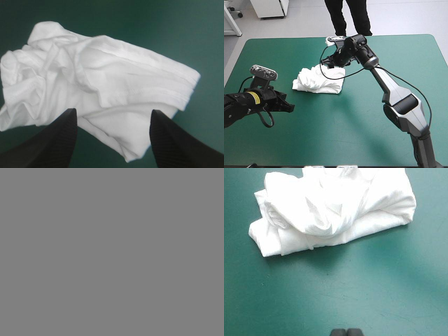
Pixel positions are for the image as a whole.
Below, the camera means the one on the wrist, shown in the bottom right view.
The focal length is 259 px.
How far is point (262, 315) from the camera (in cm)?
37.5
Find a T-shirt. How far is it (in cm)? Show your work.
Location: (332, 210)
Opposite edges: (262, 216), (411, 187)
Size in the image = √((411 − 262)² + (216 − 187)²) = 152 px
Real size ≈ 23.7 cm
Distance from the camera = focal length × real size ÷ size in the image = 259 × 23.7 ÷ 152 = 40.4 cm
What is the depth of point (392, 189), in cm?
40.4
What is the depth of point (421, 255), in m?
0.407
